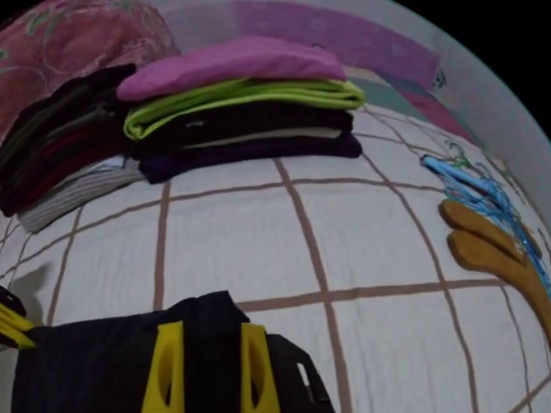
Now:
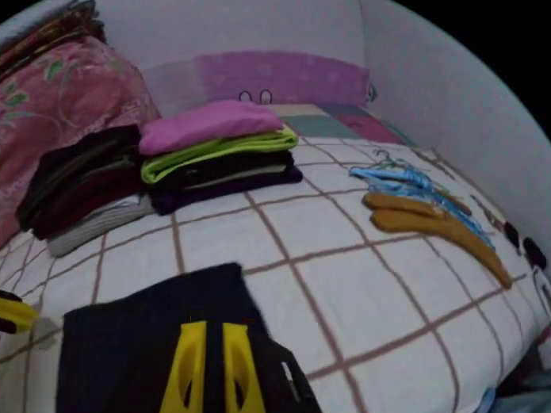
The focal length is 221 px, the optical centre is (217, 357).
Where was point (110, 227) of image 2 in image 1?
[87, 197]
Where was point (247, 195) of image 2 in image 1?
[279, 164]
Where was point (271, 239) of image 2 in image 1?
[304, 245]
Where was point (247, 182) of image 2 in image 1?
[281, 146]
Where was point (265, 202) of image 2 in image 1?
[303, 179]
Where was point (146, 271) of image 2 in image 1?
[115, 275]
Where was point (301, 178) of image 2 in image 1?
[359, 153]
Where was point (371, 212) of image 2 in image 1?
[449, 230]
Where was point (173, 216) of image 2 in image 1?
[166, 187]
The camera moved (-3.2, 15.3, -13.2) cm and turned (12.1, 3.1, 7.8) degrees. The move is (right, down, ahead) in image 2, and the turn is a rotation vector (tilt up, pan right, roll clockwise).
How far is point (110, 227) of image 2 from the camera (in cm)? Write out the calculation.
Match in image 1: (87, 197)
Lens distortion: too large to triangulate
Depth ≈ 55.3 cm
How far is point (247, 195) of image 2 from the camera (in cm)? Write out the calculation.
Match in image 1: (279, 164)
Lens distortion: too large to triangulate
Depth ≈ 52.6 cm
